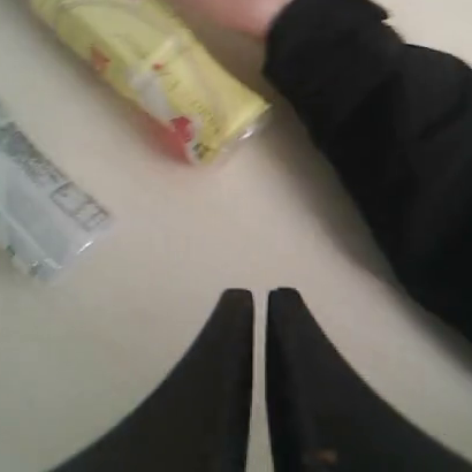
Does the sleeve @ (467, 219) come after or before the image centre in a right-to-left scan?
before
The yellow bottle @ (143, 46) is not as close as the sleeve @ (467, 219) to which side edge of the photo, left or right?
right
I want a half-size crop that excludes the yellow bottle @ (143, 46). Which half do I discard, left or right?
left
